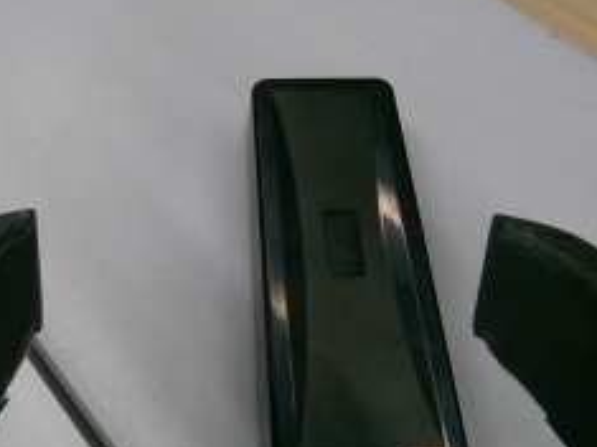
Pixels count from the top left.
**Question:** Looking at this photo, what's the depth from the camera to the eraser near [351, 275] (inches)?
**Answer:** About 6.4 in.

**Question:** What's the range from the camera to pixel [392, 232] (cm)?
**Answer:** About 17.0 cm.

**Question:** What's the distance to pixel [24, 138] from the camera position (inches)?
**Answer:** About 7.8 in.

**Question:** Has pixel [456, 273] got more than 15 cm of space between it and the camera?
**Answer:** Yes.

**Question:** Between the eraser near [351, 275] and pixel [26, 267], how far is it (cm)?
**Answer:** About 9.9 cm.

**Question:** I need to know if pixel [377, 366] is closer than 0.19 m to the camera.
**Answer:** Yes.

